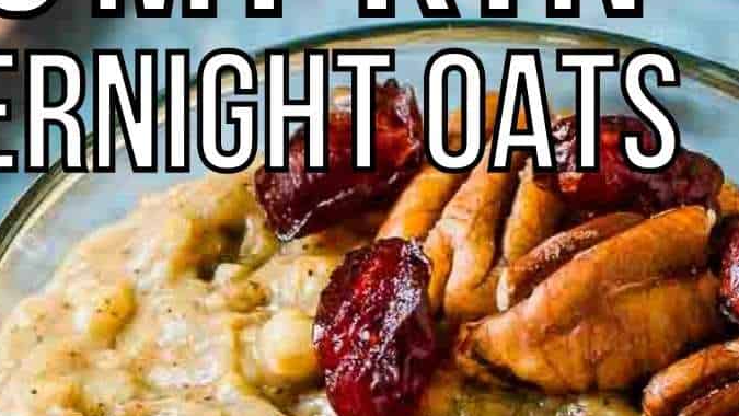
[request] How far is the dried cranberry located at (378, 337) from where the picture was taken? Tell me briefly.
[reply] The dried cranberry located at (378, 337) sits 33.6 cm from the camera.
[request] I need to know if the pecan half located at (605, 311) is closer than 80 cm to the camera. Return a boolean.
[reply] True
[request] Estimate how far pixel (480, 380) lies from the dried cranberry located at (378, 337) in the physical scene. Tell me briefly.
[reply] Going straight from the dried cranberry located at (378, 337) to pixel (480, 380) covers 1.4 cm.
